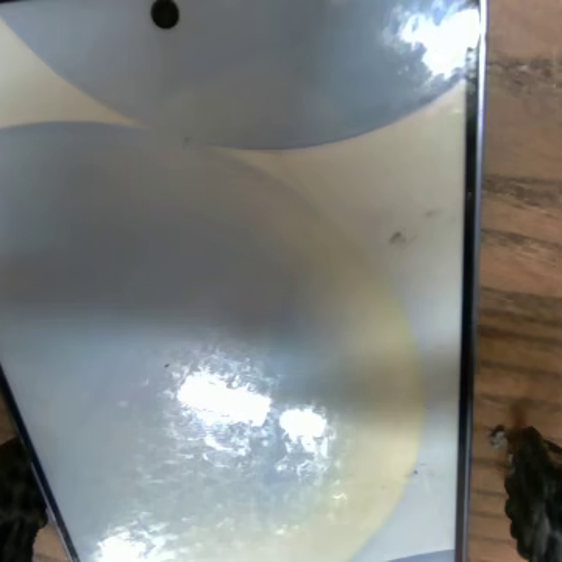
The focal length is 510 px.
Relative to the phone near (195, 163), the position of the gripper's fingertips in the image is lower.
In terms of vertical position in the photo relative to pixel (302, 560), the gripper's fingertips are further up.
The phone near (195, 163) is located 6 centimeters from the end effector's fingertips.
